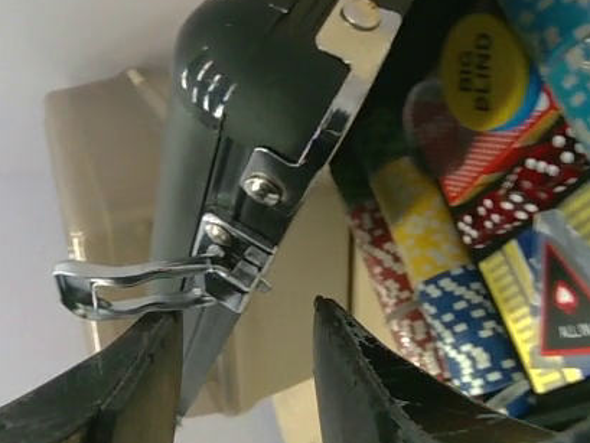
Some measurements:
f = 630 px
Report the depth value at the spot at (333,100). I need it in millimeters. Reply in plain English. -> The spot at (333,100) appears at a camera distance of 134 millimeters.
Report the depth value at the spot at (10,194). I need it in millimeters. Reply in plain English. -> The spot at (10,194) appears at a camera distance of 898 millimeters.
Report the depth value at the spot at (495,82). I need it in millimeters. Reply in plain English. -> The spot at (495,82) appears at a camera distance of 264 millimeters.
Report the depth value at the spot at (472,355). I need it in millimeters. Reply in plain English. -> The spot at (472,355) appears at a camera distance of 311 millimeters.
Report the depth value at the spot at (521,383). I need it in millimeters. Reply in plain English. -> The spot at (521,383) appears at a camera distance of 302 millimeters.
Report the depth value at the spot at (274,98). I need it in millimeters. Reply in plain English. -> The spot at (274,98) appears at a camera distance of 132 millimeters.
